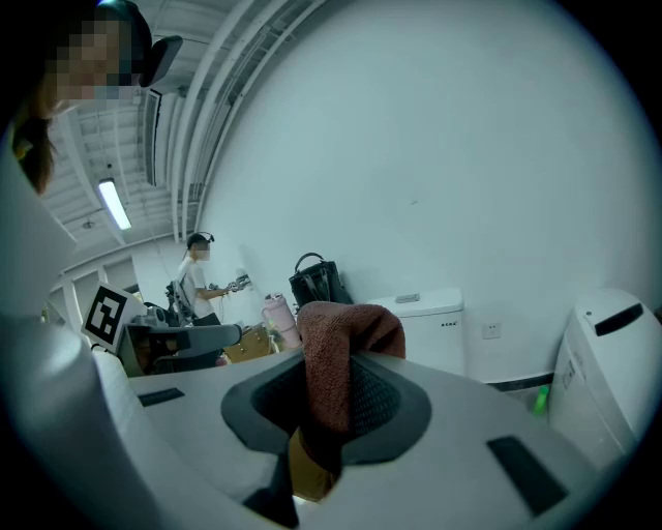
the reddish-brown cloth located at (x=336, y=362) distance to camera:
3.5 inches
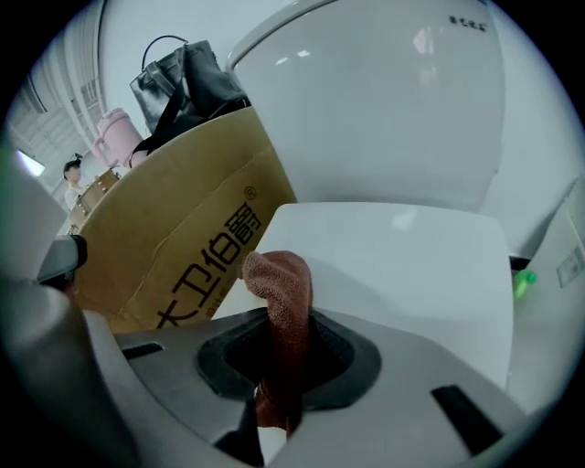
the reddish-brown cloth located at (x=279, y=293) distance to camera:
3.8 inches
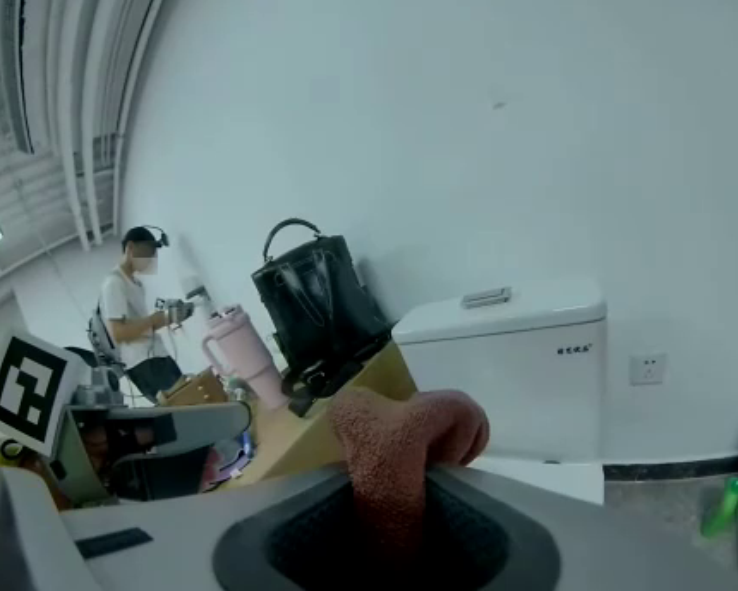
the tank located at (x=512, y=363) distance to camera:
14.0 inches
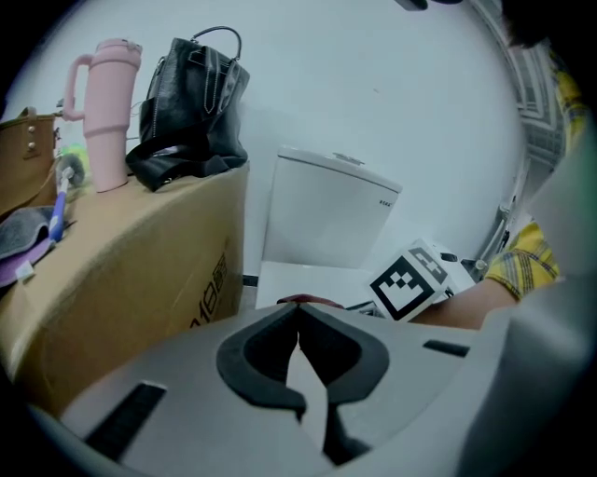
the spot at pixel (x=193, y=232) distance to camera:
6.7 inches
